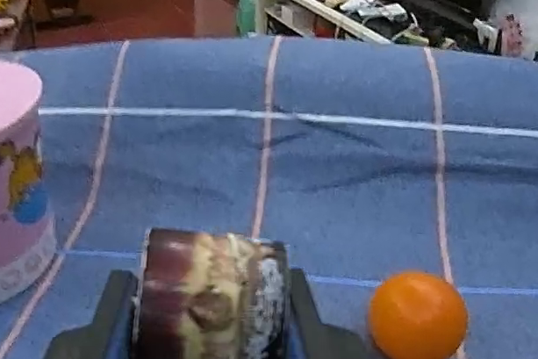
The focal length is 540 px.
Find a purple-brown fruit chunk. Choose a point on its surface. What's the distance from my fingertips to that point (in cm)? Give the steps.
Where the fingertips would meet: pixel (204, 290), depth ≈ 13.1 cm
Purple-brown fruit chunk: pixel (212, 306), depth ≈ 9.9 cm
Ahead = object depth - fingertip depth = 9.9 - 13.1 = -3.2 cm
Right of the fingertips ≈ 0.2 cm
Down from the fingertips ≈ -0.5 cm
Distance = sqrt(ahead^2 + right^2 + down^2) = sqrt((-3.2)^2 + 0.2^2 + (-0.5)^2) = 3.2 cm
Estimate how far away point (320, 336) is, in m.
0.09
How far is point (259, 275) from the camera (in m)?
0.10
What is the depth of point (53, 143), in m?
0.30
